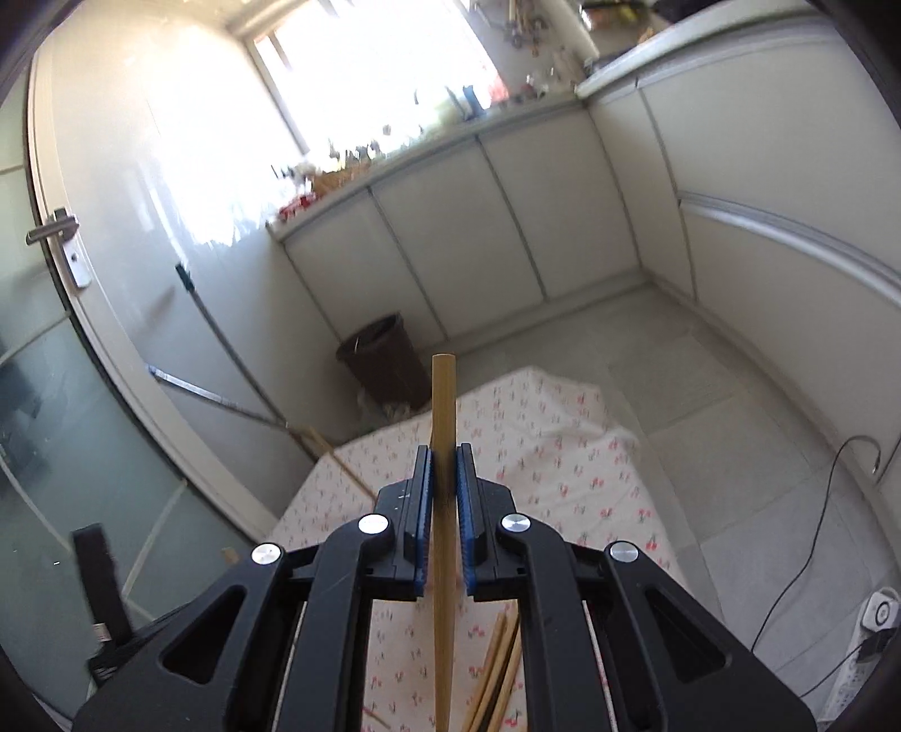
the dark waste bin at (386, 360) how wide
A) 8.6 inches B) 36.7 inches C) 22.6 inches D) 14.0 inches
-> A) 8.6 inches
